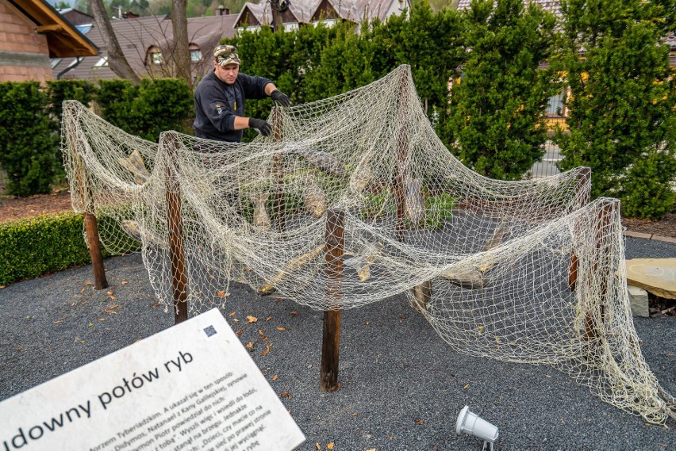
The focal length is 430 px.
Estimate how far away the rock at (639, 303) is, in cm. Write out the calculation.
Edges: (637, 286), (638, 317)
Real span ≈ 27.4 cm
Span in the image = √((638 − 637)² + (317 − 286)²) = 31 px
Depth = focal length × real span ÷ span in the image = 430 × 27.4 ÷ 31 = 380.1 cm
